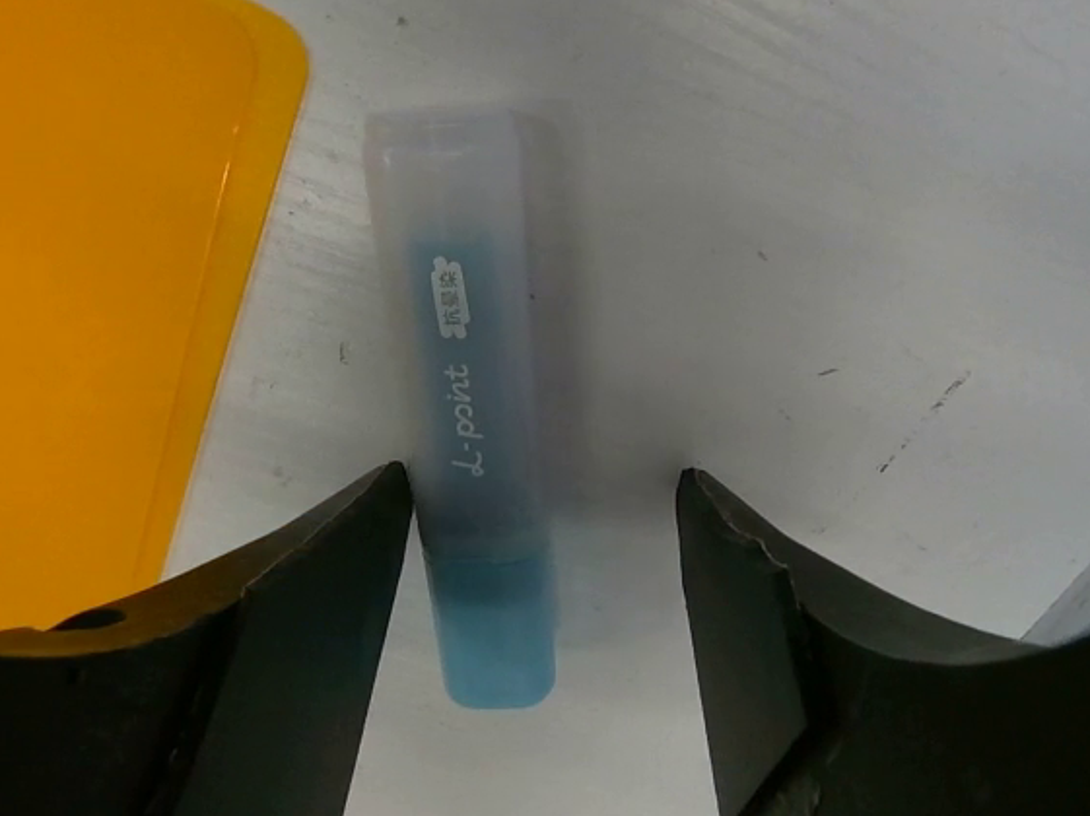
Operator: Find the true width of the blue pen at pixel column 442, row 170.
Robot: about 2.2 cm
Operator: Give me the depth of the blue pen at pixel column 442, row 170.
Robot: about 11.8 cm
